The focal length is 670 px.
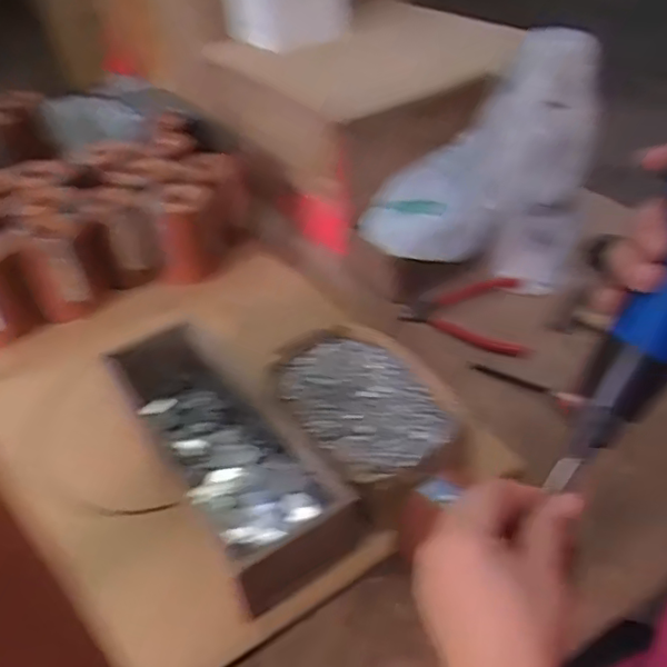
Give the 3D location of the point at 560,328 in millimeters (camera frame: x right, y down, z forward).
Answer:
(233, -5, 685)

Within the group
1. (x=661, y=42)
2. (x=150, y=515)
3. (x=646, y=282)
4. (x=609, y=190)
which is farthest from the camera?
(x=609, y=190)

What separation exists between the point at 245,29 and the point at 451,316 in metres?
0.569

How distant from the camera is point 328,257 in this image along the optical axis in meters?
0.841

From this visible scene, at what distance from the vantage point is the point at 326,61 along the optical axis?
2.948 ft

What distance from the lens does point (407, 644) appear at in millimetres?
459

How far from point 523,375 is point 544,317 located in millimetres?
80

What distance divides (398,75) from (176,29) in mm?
449

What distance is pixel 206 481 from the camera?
20.49 inches

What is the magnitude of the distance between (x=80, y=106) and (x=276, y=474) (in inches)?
35.59

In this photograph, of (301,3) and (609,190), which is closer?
(609,190)

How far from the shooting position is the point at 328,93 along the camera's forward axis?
3.125ft

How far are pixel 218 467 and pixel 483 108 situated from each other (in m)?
0.475

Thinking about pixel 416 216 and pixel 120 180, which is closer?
pixel 416 216

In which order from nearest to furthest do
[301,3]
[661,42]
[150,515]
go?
[150,515], [661,42], [301,3]

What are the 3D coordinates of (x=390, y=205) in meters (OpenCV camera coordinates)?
(0.062, -0.139, 0.724)

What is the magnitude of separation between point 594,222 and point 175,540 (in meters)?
0.530

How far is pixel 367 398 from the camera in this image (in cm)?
57.2

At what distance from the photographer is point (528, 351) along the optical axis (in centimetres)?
66.8

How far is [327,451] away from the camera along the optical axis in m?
0.528

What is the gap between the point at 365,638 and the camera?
0.465 meters

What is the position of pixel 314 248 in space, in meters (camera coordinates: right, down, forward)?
(-0.025, -0.109, 0.857)

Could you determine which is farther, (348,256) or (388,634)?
(348,256)
